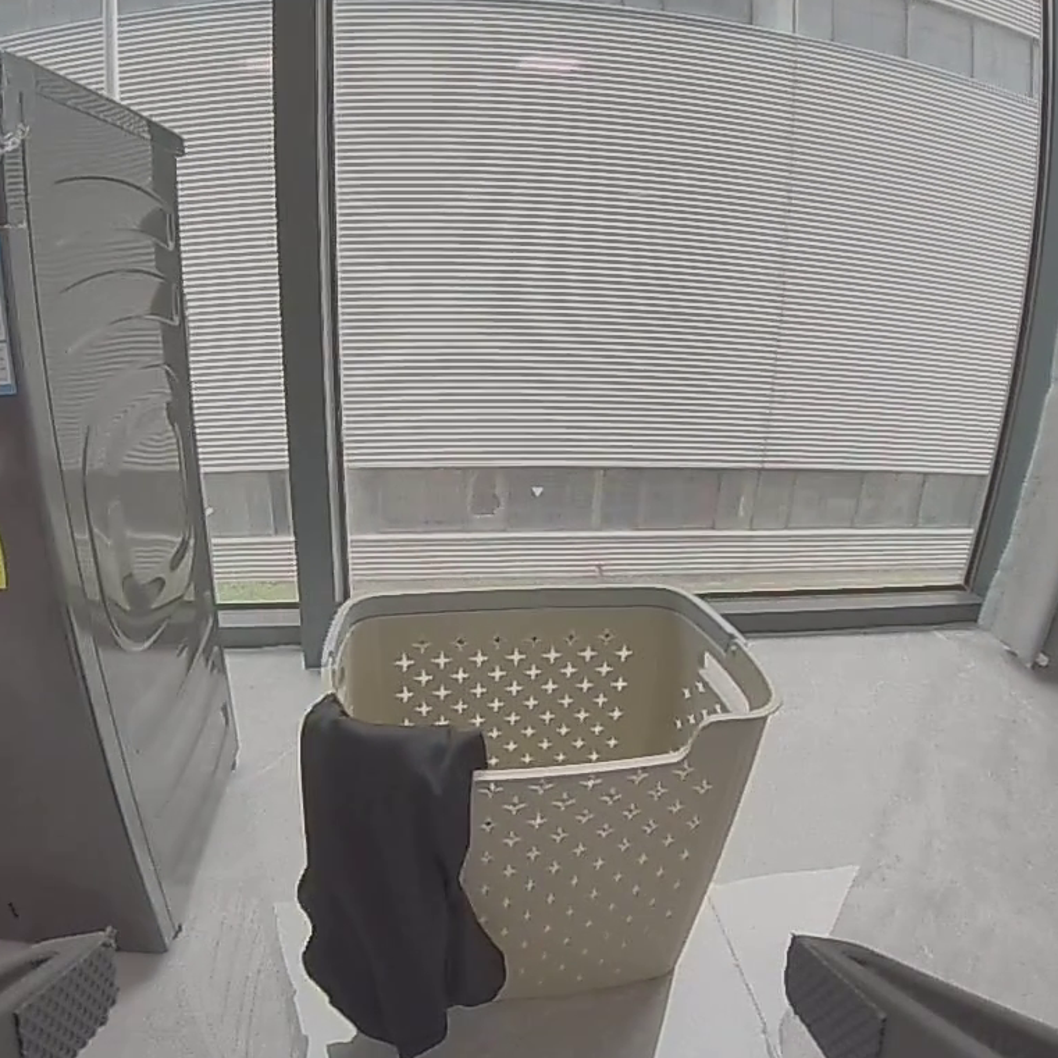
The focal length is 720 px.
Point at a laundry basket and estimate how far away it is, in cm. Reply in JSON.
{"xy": [622, 711], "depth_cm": 79.7}
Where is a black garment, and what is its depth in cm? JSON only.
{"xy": [399, 948], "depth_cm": 51.8}
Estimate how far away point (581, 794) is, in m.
0.537
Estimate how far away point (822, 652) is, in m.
1.310
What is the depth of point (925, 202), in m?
1.126
